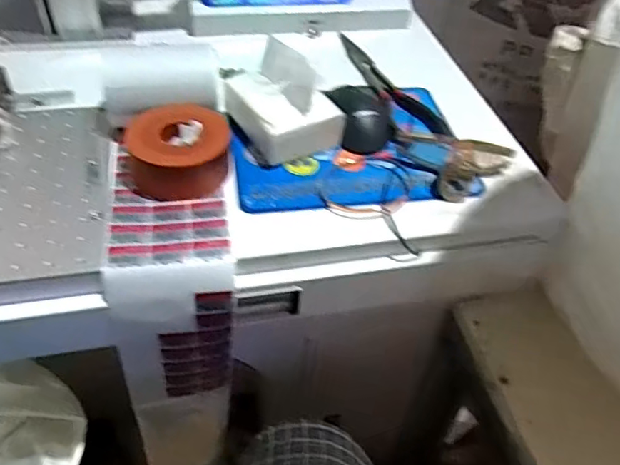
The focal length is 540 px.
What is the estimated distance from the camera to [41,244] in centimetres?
48.6

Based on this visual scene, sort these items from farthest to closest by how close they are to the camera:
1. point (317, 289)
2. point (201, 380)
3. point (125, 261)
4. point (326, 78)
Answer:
point (326, 78) > point (201, 380) > point (317, 289) > point (125, 261)

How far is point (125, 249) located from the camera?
0.484m

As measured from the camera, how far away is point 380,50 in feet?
2.525

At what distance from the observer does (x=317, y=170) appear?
580mm

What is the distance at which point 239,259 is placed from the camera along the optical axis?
491 millimetres

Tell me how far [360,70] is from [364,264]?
322mm

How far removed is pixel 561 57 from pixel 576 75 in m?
0.033

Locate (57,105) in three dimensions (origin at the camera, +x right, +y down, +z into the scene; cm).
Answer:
(-29.3, -14.7, 62.9)

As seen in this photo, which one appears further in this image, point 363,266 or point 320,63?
point 320,63

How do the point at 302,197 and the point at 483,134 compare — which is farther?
the point at 483,134

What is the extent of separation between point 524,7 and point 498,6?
5.3 cm

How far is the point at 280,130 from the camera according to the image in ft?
1.819

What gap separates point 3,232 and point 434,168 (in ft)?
1.416

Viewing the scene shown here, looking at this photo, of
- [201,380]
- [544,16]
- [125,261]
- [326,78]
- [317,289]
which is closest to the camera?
[125,261]

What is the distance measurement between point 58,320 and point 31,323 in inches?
0.87

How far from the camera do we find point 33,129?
581 mm

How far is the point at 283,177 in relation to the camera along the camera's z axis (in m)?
0.569

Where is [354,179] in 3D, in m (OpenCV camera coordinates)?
(0.047, -0.056, 0.571)

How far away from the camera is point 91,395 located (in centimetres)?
84.7

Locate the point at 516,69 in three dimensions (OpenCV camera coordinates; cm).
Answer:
(45.9, -36.2, 120.3)

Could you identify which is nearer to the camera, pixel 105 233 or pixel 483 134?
pixel 105 233

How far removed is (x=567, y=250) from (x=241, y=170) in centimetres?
34.6
